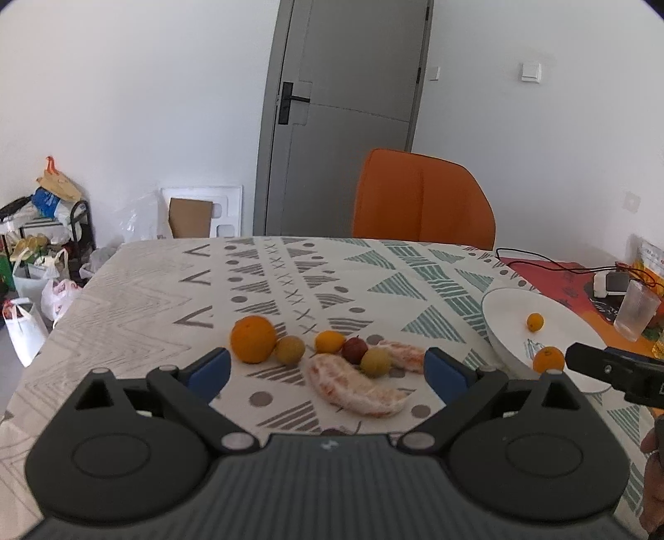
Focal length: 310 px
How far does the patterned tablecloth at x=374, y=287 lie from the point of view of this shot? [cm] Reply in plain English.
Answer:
In camera coordinates, the patterned tablecloth at x=374, y=287 has a depth of 40.1cm.
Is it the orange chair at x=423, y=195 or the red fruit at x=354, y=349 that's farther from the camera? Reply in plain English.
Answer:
When the orange chair at x=423, y=195 and the red fruit at x=354, y=349 are compared by camera distance, the farther is the orange chair.
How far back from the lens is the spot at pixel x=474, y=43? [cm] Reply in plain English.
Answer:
The photo places the spot at pixel x=474, y=43 at a depth of 104.5cm.
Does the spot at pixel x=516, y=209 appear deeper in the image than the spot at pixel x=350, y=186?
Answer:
No.
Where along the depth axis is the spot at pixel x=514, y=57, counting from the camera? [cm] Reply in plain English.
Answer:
The estimated depth of the spot at pixel x=514, y=57 from the camera is 85.1cm.
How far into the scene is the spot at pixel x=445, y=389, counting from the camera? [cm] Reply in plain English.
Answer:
The camera is separated from the spot at pixel x=445, y=389 by 11.2cm.
